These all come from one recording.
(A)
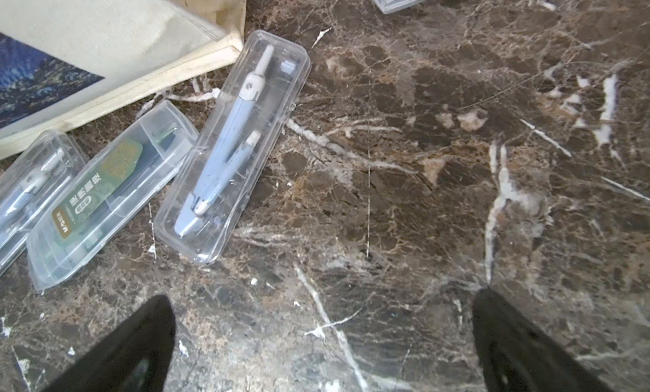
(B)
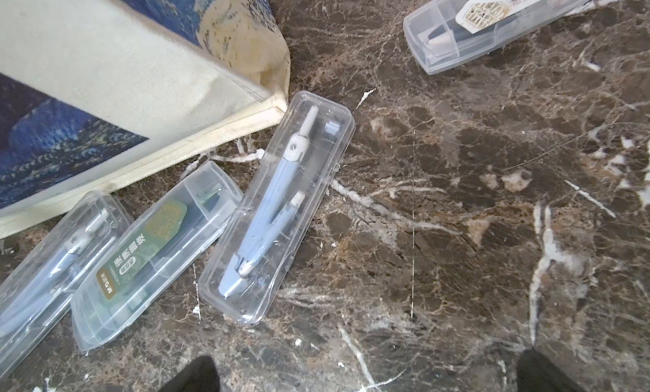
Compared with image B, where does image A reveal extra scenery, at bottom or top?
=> Bottom
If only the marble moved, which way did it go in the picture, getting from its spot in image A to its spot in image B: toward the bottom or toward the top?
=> Toward the bottom
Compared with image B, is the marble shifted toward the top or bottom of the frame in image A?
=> Top
